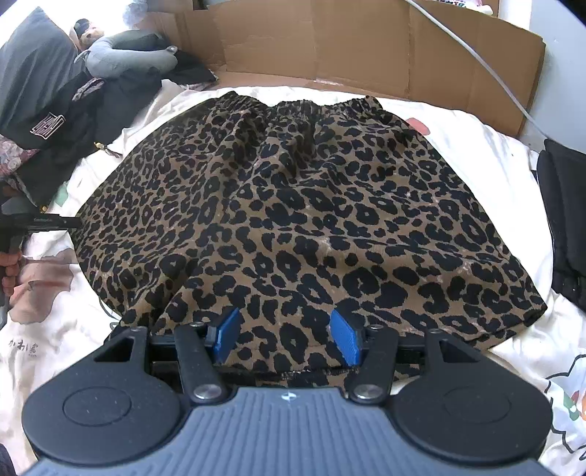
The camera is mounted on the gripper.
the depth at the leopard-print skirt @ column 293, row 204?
26.3 centimetres
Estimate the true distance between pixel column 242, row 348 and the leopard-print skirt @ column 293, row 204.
14.1 centimetres
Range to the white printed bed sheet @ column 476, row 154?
29.8 centimetres
